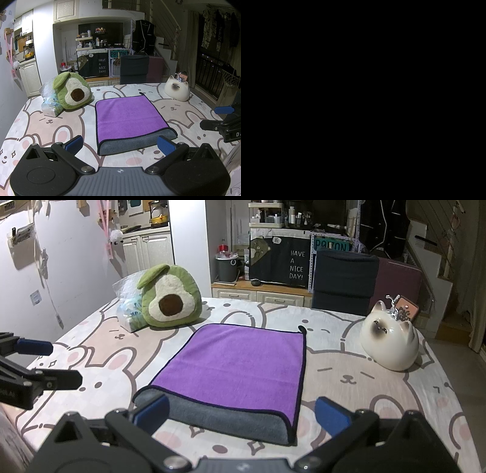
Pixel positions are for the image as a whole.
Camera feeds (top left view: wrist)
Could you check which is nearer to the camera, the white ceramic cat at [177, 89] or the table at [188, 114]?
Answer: table
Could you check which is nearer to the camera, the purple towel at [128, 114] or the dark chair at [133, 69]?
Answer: purple towel
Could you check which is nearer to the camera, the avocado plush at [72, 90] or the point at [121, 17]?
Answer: avocado plush at [72, 90]
